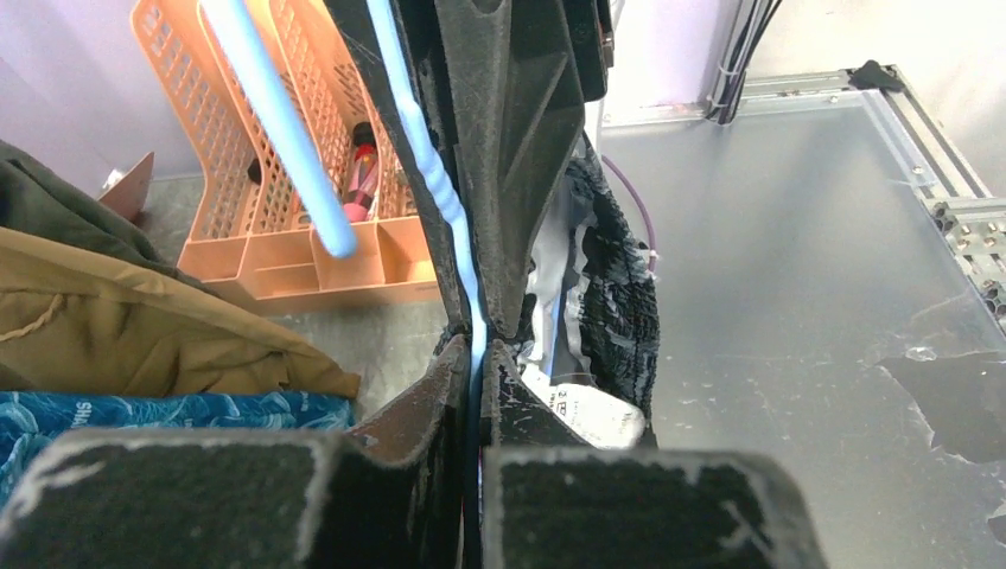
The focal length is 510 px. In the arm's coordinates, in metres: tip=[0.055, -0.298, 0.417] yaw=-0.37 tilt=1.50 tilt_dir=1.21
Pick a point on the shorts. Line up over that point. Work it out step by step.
Shorts: pixel (619, 298)
Where the gripper would land: (480, 347)
Error right in the picture: about 0.057 m
Error up in the picture: about 0.079 m
Picture right, in the arm's axes = (cos(yaw), sin(yaw)) = (cos(-0.37), sin(-0.37)) = (0.932, -0.362)
Picture up, in the arm's axes = (-sin(yaw), cos(yaw)) = (0.362, 0.932)
Move = error right * picture right + error up * picture up = 0.057 * (0.932, -0.362) + 0.079 * (0.362, 0.932) = (0.082, 0.053) m
New position = tip + move = (0.055, -0.298) + (0.082, 0.053) = (0.137, -0.245) m
Length of the move = sqrt(0.082^2 + 0.053^2) = 0.098 m
Lined up already (within 0.02 m)? 0.098 >= 0.02, so no
